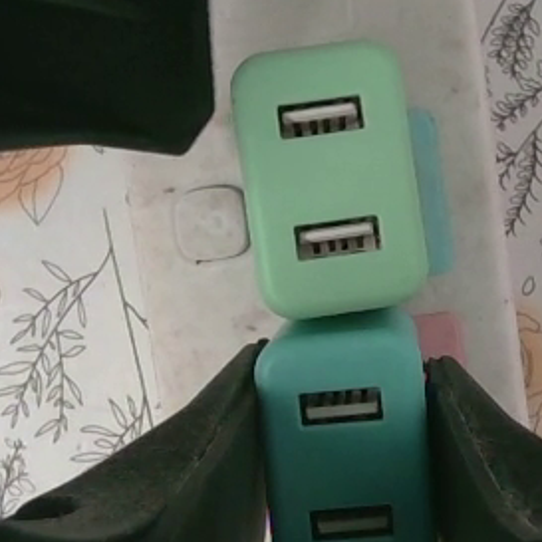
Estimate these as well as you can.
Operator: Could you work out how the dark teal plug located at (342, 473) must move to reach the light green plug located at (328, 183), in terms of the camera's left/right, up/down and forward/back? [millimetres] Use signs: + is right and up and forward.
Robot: [-2, 44, -4]
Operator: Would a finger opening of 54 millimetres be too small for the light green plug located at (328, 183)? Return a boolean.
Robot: False
